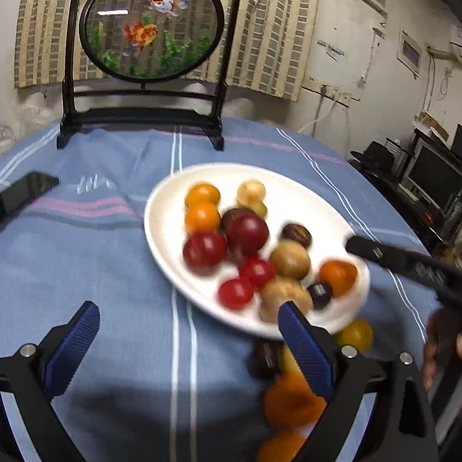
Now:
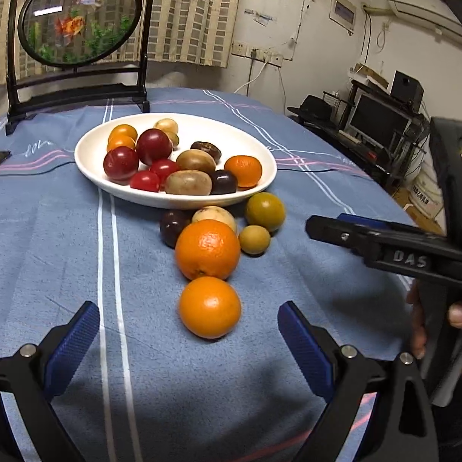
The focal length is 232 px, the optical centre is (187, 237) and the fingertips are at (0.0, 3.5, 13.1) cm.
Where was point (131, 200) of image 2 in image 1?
[215, 316]
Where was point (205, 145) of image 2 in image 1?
[299, 231]
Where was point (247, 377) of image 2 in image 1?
out of view
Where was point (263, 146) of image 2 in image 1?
[348, 225]
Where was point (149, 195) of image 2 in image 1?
[242, 320]
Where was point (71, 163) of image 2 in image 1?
[138, 228]
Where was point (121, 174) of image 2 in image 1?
[205, 266]
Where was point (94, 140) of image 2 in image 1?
[166, 199]
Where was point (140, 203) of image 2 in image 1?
[227, 322]
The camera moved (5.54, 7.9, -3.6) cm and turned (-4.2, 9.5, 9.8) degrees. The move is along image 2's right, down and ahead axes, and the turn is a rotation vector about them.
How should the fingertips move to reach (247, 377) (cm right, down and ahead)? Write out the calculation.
In image 1: out of view, so can't triangulate
Depth ≈ 12.2 cm
Right of the camera ≈ 3.7 cm
Down from the camera ≈ 8.7 cm
From the fingertips = (right, down, depth) − fingertips = (3.7, 8.7, 12.2) − (0.0, 3.5, 13.1) = (3.7, 5.2, -0.9) cm
Is that point where the fingertips would close? no
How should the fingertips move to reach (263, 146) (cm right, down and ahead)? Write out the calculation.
In image 1: (348, 225)
Lens distortion: too large to triangulate
Depth ≈ 30.5 cm
Right of the camera ≈ 11.0 cm
Down from the camera ≈ -13.2 cm
From the fingertips = (right, down, depth) − fingertips = (11.0, -13.2, 30.5) − (0.0, 3.5, 13.1) = (11.0, -16.7, 17.4) cm
Is that point where the fingertips would close? no
